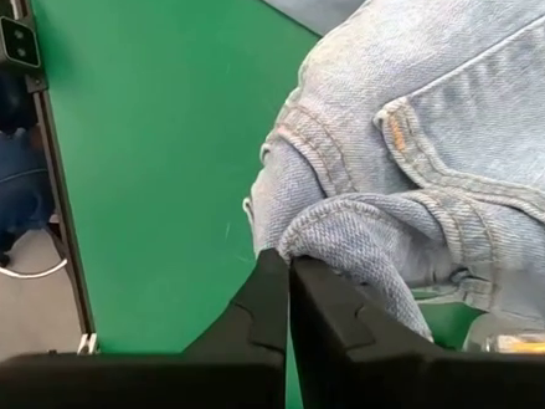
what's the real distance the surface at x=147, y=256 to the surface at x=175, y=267 3.4 centimetres
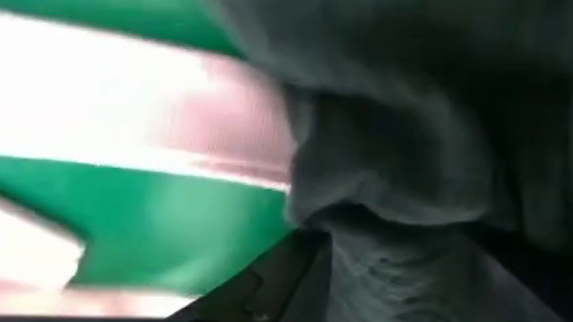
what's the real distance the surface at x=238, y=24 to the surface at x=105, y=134 4.8 centimetres
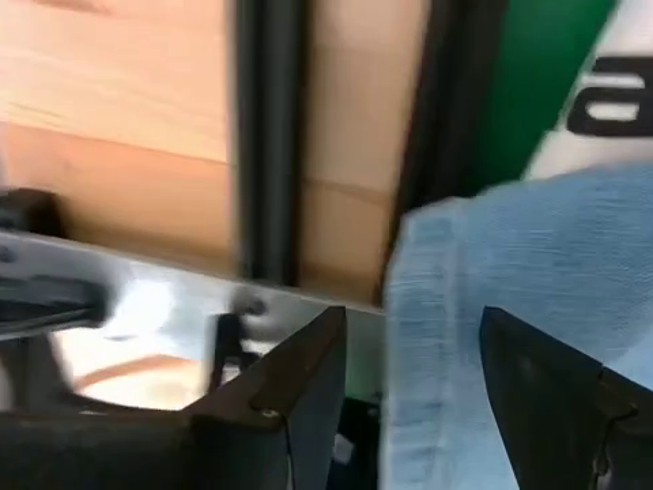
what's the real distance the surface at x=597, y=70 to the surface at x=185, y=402 26.2 centimetres
